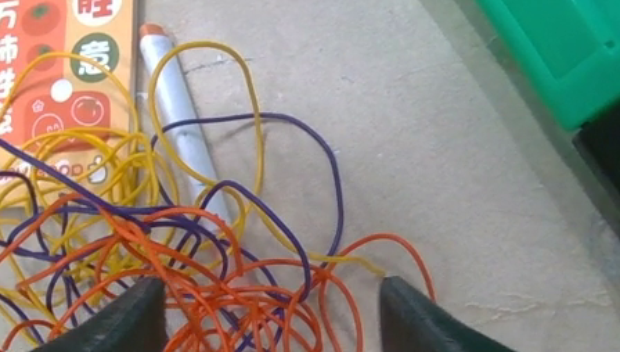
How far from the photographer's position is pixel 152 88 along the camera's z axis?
0.242 meters

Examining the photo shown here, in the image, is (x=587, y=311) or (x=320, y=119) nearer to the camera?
(x=587, y=311)

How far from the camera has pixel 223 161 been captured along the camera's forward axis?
0.241m

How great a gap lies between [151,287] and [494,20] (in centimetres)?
14.3

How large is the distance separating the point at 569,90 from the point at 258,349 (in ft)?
0.432

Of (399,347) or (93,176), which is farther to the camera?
(93,176)

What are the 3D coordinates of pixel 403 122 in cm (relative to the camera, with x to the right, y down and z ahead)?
(3.5, -2.0, 23.3)

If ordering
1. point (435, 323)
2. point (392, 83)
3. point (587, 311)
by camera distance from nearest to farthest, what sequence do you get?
point (435, 323), point (587, 311), point (392, 83)

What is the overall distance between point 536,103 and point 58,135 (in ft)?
0.610

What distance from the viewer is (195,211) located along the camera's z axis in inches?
8.48

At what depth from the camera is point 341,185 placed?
23.2 cm

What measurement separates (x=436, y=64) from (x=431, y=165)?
39mm

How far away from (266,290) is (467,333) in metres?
0.110

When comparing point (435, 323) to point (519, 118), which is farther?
point (519, 118)

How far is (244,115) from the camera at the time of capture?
24.2 centimetres

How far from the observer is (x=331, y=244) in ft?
0.741

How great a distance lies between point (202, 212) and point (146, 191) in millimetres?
36

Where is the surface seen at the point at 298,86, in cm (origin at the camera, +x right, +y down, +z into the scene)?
(-0.5, -3.5, 24.3)

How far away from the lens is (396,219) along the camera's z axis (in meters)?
0.225

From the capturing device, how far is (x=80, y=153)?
0.242m

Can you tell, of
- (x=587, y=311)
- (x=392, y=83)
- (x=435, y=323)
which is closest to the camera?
(x=435, y=323)

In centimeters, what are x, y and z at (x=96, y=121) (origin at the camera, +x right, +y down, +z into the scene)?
(-8.8, -2.2, 24.5)

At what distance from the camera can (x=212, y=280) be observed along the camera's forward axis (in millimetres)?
219
